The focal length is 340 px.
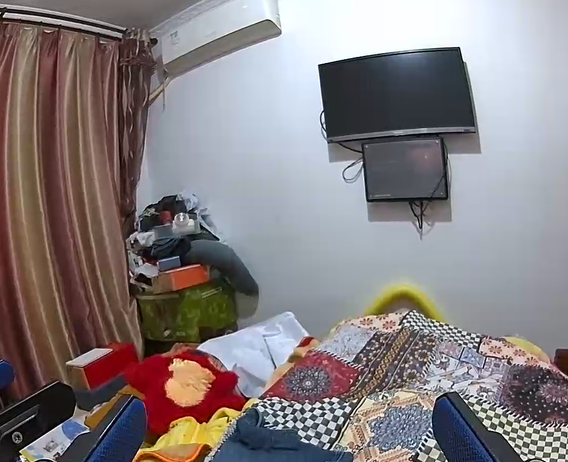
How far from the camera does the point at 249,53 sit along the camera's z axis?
193.0 cm

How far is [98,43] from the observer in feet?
6.298

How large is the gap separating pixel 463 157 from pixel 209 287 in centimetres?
150.9

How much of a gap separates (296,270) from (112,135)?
1.501 meters

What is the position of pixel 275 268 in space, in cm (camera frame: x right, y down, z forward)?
(-4.7, 22.0, 198.8)

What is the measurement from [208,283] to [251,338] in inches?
30.83

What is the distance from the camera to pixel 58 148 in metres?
1.624

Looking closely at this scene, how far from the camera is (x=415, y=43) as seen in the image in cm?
148.2

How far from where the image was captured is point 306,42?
175.3 cm

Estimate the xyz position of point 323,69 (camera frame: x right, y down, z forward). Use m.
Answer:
(0.203, -0.873, 1.669)

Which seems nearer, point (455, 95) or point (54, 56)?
point (455, 95)

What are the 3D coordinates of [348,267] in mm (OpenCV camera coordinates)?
(344, 191, 1789)

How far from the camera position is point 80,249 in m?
1.701

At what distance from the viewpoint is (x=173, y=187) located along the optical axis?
2.291 m

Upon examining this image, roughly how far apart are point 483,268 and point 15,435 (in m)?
1.748

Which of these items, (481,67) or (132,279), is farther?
(132,279)

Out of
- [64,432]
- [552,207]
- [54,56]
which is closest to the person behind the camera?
[64,432]

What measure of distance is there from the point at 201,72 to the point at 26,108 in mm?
1157

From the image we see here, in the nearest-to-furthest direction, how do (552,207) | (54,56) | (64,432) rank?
(64,432) → (552,207) → (54,56)

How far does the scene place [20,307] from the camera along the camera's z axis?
50.21 inches

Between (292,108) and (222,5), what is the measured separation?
888 mm

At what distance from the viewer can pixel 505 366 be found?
2.249 feet
